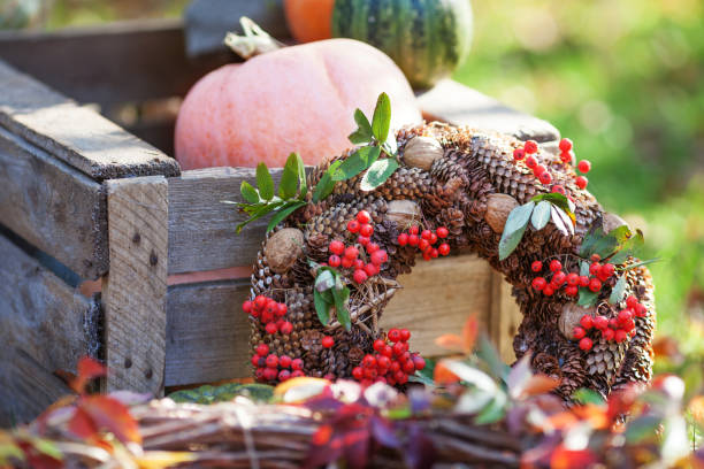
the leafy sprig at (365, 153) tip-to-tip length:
0.1 meters
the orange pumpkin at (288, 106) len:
0.2 meters
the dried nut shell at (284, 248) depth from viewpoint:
1.2 meters
